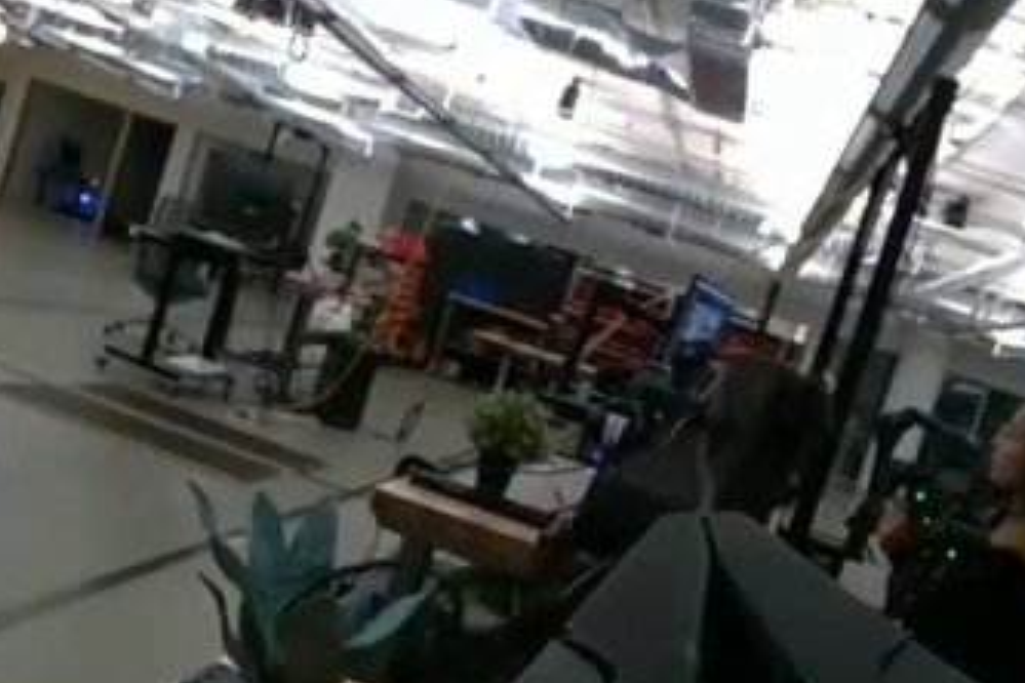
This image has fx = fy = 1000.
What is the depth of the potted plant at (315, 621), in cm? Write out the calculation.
Real size ≈ 12.6 cm
Edge pixels: (220, 621), (407, 621)
Size in the image = 407 − 220 = 187 px
Depth = focal length × real size / size in the image = 1000 × 12.6 / 187 = 67.4 cm
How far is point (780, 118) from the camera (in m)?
5.458
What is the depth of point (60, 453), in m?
4.172
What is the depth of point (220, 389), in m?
5.683
